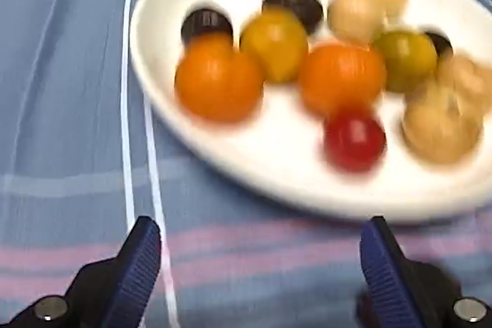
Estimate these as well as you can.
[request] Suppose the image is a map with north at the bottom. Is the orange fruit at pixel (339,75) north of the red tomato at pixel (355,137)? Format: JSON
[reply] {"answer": "no"}
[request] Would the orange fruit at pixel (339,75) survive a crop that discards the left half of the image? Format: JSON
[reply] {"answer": "yes"}
